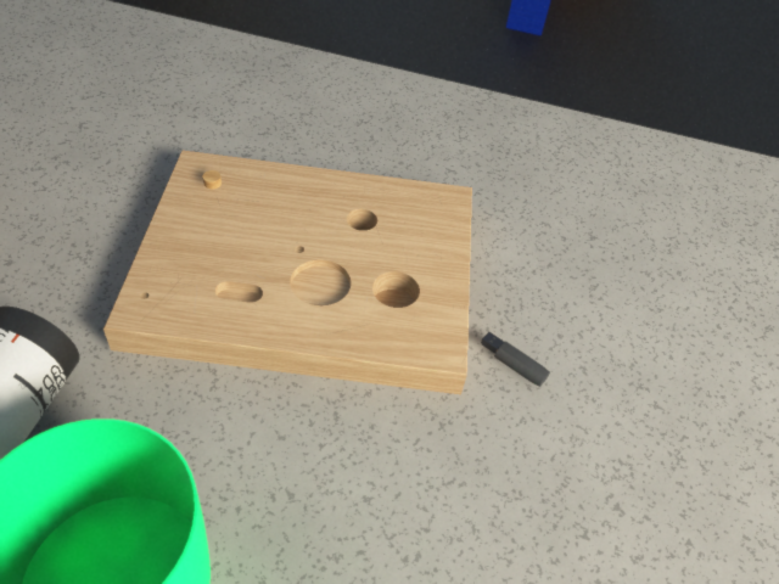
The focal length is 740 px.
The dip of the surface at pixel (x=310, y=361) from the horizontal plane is 90 deg.
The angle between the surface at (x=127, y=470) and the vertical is 2 deg.
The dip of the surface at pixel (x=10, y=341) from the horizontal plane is 14 deg.
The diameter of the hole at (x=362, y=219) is 2 cm.
